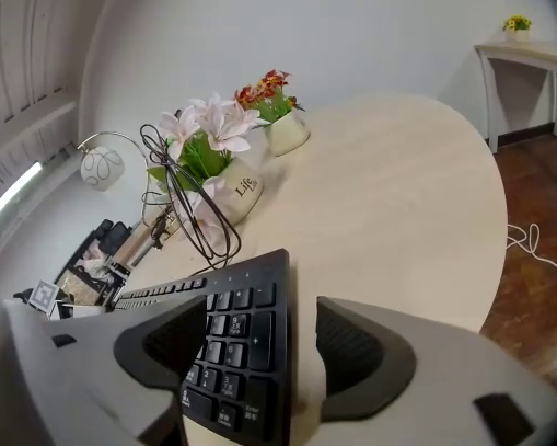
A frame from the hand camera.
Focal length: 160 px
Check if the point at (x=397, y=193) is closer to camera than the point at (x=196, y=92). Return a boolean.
true
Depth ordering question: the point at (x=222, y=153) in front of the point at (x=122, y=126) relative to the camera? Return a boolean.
true
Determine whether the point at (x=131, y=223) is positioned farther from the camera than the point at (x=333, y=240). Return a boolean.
true
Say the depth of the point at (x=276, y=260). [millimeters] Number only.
136
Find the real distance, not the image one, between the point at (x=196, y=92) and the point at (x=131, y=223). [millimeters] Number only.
2488
